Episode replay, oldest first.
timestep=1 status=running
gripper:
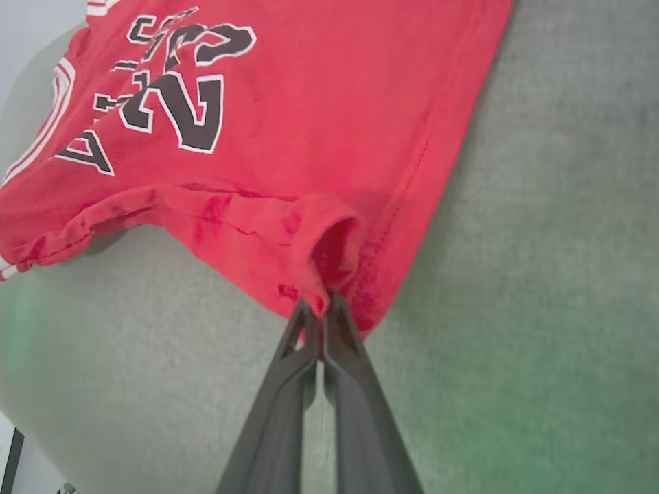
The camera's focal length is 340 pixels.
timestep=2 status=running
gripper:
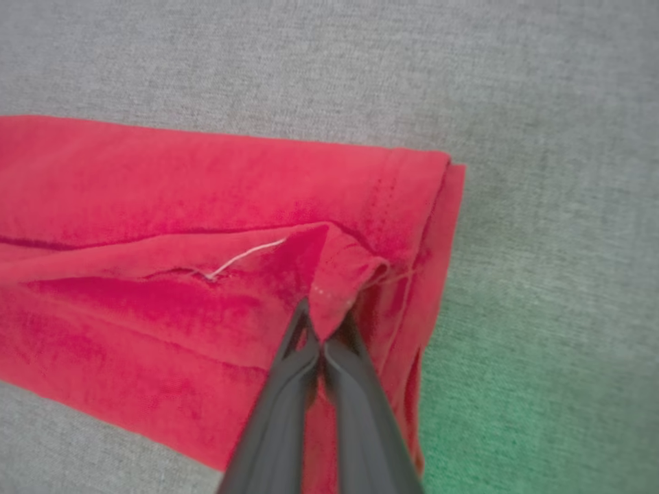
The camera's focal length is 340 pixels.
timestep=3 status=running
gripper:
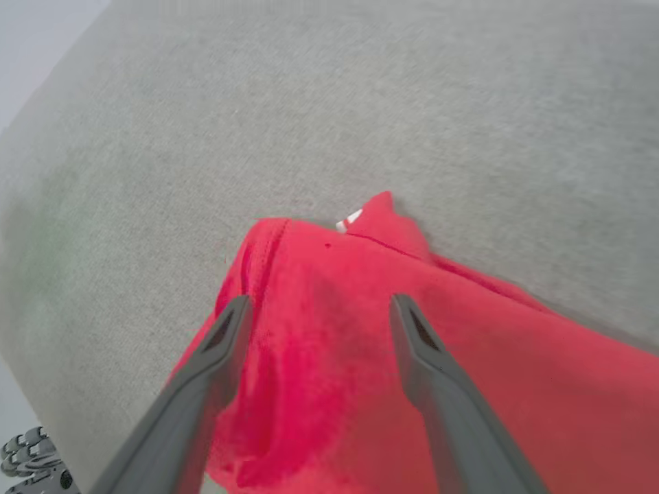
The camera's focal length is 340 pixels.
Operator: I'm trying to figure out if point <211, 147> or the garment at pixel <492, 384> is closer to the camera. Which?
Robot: The garment at pixel <492, 384>
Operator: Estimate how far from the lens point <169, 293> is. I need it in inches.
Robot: Approximately 8.8 inches
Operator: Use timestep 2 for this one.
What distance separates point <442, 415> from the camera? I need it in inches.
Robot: Approximately 4.1 inches
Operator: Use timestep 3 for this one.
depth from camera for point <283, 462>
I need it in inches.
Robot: Approximately 6.0 inches
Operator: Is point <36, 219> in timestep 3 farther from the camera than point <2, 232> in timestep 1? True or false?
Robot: True
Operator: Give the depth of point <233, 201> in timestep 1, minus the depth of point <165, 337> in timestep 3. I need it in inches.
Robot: -2.0 inches
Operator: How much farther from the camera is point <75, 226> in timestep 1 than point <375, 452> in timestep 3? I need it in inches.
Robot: 2.9 inches
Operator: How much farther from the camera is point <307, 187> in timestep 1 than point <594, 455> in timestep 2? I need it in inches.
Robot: 2.2 inches
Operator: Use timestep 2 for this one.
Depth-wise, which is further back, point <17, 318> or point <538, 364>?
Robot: Point <17, 318>
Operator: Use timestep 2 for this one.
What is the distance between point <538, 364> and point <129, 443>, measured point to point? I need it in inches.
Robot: Approximately 5.7 inches
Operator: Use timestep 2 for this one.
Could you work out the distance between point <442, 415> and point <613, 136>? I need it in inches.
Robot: Approximately 4.1 inches
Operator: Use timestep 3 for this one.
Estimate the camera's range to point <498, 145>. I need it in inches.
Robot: Approximately 7.5 inches
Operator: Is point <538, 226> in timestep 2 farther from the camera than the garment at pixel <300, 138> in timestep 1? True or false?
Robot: False
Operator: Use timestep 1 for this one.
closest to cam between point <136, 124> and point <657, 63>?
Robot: Point <657, 63>
